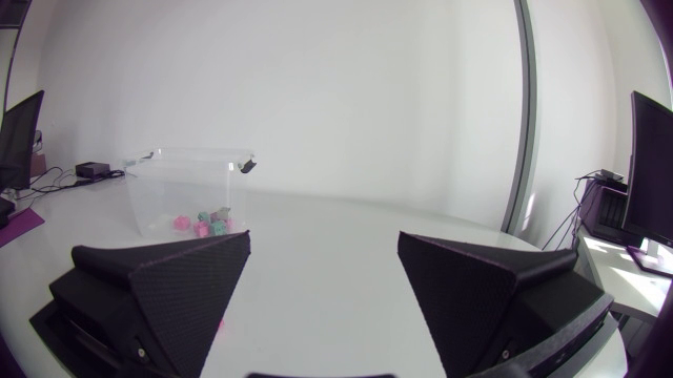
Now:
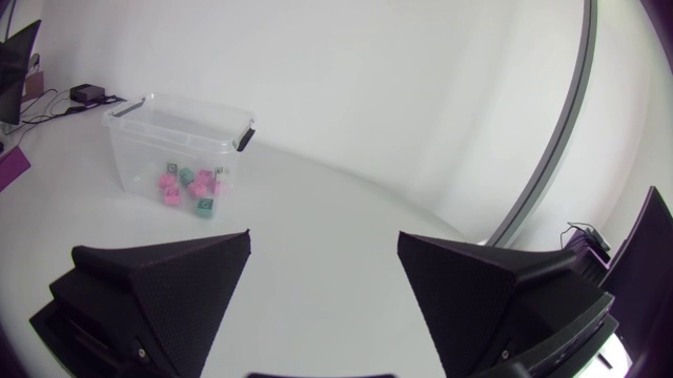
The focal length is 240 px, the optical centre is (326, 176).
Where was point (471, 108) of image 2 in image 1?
[445, 107]
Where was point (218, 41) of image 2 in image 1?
[209, 106]
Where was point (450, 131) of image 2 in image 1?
[433, 134]
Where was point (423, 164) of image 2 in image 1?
[418, 172]
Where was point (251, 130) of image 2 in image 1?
[253, 162]
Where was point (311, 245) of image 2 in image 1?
[328, 254]
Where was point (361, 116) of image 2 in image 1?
[349, 144]
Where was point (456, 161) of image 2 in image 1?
[448, 160]
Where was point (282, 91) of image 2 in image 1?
[274, 139]
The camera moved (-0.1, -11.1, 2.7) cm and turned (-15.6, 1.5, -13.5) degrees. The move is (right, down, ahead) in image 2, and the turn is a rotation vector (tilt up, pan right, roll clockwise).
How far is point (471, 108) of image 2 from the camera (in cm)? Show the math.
In image 1: (445, 107)
Lens distortion: too large to triangulate
Depth by eye ≈ 63.9 cm
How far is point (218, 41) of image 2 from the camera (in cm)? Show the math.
In image 1: (209, 106)
Lens distortion: too large to triangulate
Depth by eye ≈ 62.7 cm
